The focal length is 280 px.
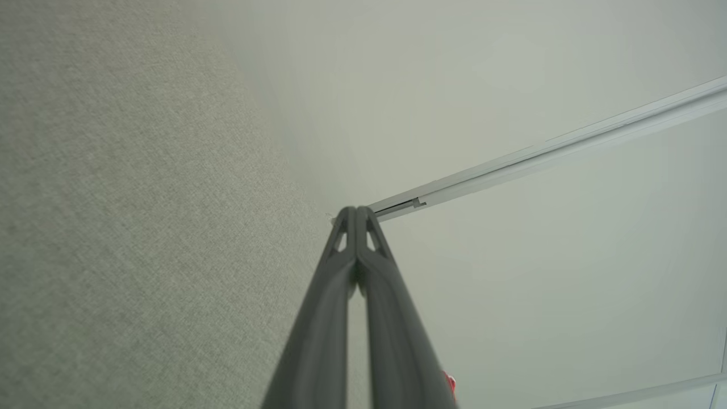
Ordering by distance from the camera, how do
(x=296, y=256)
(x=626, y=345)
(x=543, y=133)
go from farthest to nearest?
(x=626, y=345) > (x=543, y=133) > (x=296, y=256)

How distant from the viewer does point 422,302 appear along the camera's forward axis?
2.988 feet

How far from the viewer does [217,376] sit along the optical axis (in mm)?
183

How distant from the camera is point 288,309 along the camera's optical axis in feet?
0.88

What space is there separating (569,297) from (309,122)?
3.003ft

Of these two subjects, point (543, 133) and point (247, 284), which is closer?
point (247, 284)

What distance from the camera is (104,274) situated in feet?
0.48

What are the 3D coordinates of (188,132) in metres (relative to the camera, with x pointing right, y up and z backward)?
(-0.151, 0.054, -0.241)

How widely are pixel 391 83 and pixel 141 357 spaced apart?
623 mm

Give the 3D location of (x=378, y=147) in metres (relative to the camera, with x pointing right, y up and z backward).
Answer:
(0.040, 0.119, -0.702)

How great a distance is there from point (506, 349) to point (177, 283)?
43.84 inches

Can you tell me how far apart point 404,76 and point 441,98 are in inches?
3.80

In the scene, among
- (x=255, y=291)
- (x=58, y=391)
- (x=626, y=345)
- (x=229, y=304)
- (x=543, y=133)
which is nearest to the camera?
(x=58, y=391)

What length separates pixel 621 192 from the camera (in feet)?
2.22

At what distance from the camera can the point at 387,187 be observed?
0.75 meters

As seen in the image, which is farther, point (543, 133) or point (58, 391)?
point (543, 133)

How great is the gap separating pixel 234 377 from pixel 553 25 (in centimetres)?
76.0

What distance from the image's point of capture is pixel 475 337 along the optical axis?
0.96 meters

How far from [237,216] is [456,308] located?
33.58 inches

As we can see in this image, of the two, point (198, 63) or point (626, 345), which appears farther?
point (626, 345)

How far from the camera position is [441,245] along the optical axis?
0.81 metres

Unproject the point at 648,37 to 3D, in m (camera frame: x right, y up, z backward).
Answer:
(0.585, 0.322, -0.536)

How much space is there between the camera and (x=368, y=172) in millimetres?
734
